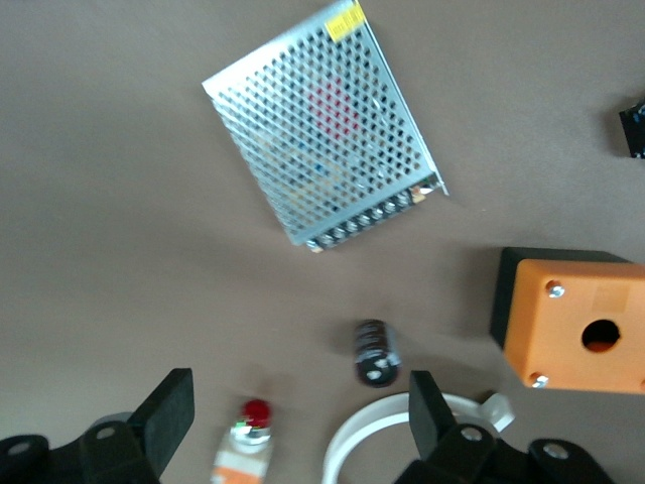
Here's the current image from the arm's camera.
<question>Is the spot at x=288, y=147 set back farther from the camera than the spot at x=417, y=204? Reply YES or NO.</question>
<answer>NO</answer>
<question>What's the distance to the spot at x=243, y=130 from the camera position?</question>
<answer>about 22.9 cm</answer>
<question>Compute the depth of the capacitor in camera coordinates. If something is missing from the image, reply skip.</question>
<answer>about 25.3 cm</answer>
